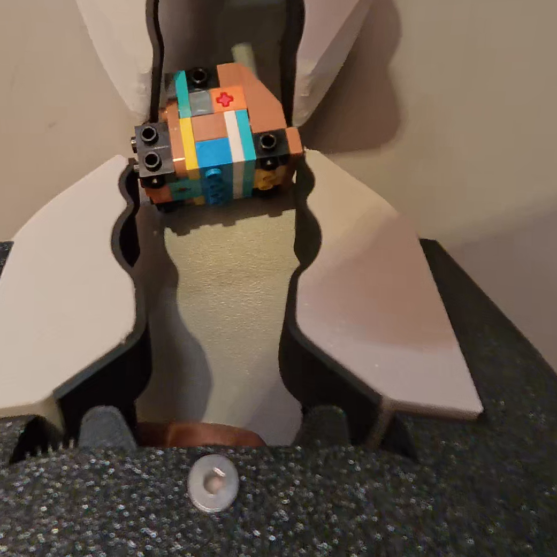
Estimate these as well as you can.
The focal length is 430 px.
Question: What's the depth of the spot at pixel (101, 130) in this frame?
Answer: 0.147 m or so.

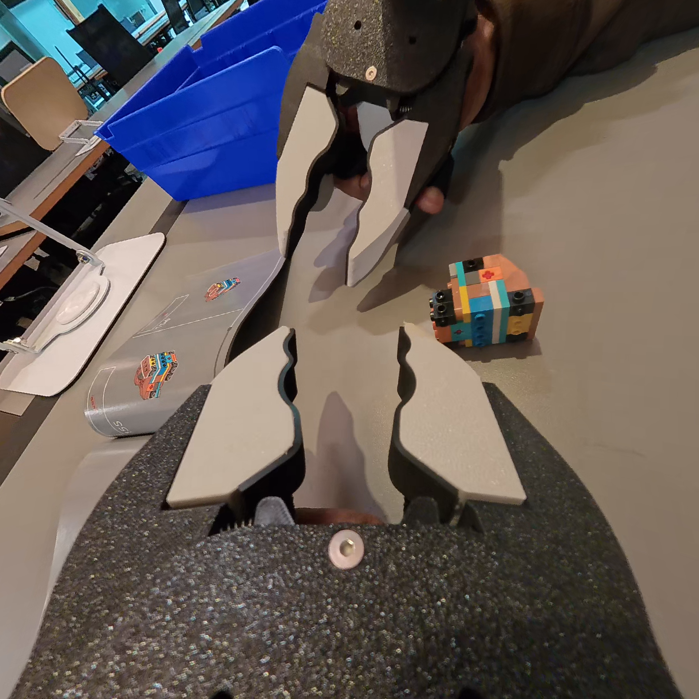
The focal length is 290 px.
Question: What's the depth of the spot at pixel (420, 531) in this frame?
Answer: 0.052 m or so.

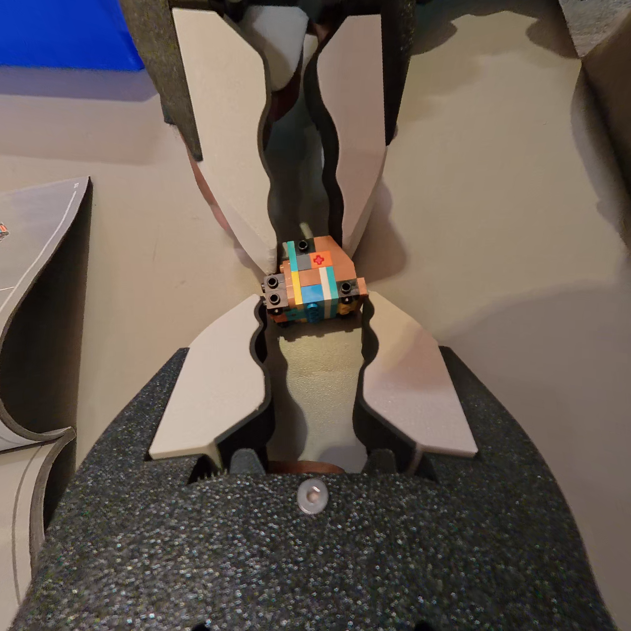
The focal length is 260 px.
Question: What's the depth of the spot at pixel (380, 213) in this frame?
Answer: 0.167 m or so.

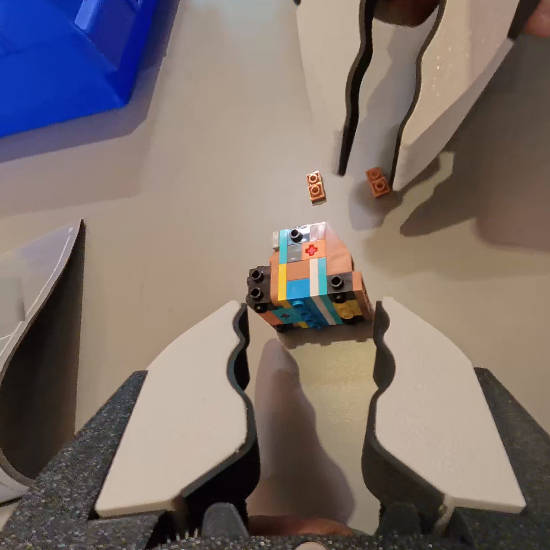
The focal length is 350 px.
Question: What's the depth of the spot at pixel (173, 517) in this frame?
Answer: 0.059 m or so.

